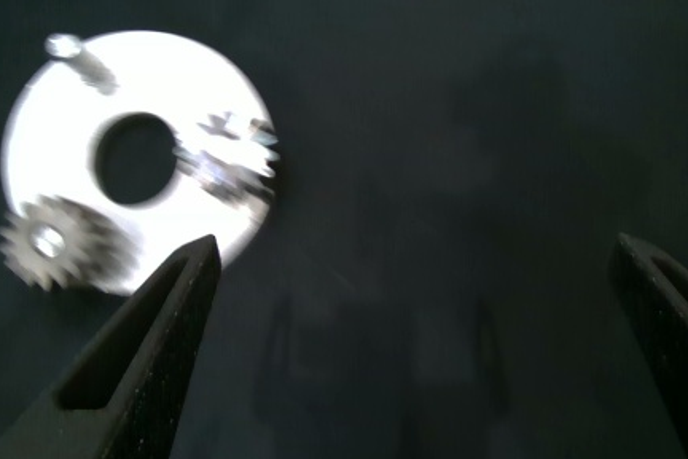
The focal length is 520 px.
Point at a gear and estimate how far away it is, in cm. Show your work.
Location: (61, 244)
Edges: (58, 198), (58, 284)
Size in the image = 284 - 198 = 86 px
Actual size ≈ 4.0 cm
Distance = focal length * actual size / size in the image = 520 * 4.0 / 86 = 24.2 cm
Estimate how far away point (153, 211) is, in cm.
26.7
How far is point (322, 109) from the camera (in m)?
0.275
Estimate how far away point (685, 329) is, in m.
0.093
